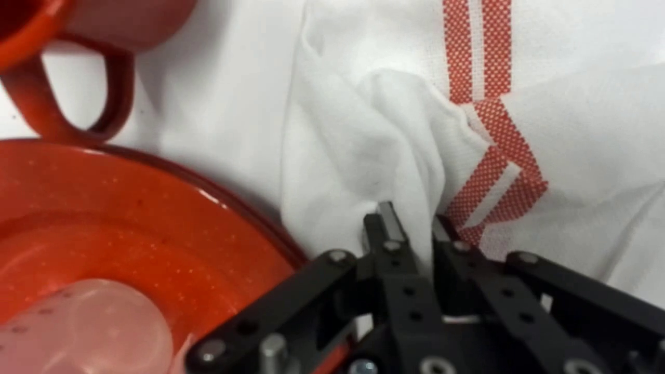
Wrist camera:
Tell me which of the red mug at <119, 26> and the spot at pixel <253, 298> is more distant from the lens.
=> That's the spot at pixel <253, 298>.
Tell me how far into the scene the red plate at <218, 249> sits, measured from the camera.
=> Approximately 17.0 centimeters.
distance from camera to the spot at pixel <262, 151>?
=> 18.0 centimeters.
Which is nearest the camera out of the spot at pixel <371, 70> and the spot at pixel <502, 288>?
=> The spot at pixel <502, 288> sits closer.
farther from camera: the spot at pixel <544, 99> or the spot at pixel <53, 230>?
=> My answer is the spot at pixel <53, 230>.
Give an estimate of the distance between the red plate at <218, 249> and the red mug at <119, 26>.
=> Estimated: 9.5 centimeters.
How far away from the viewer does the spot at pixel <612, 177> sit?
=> The spot at pixel <612, 177> sits about 15.8 centimeters away.
